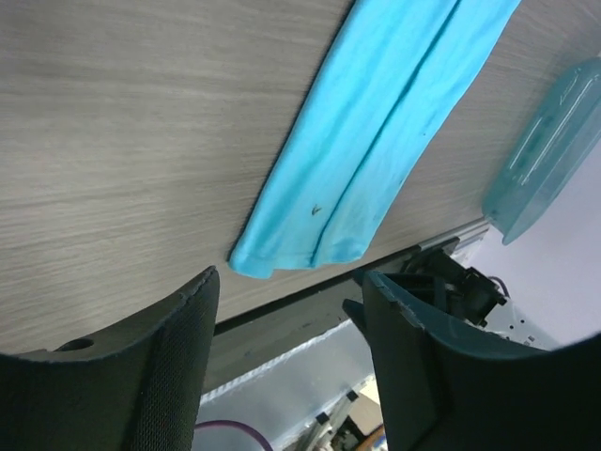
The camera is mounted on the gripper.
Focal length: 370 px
1. Find the translucent teal plastic tub and give the pixel.
(545, 150)
